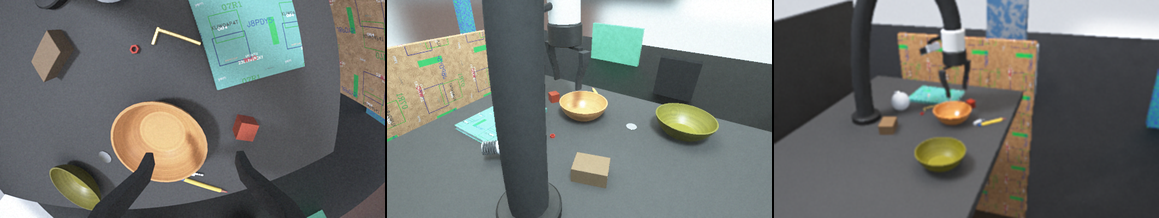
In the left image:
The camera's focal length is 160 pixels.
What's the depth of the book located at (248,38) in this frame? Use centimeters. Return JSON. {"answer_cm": 15.9}
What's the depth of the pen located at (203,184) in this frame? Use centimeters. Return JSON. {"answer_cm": 25.4}
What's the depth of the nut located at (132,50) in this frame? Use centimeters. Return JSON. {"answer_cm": 17.3}
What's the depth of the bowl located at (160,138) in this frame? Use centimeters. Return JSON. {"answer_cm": 21.9}
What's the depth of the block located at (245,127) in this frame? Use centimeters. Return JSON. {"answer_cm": 18.8}
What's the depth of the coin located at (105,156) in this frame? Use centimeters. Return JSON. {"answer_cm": 24.1}
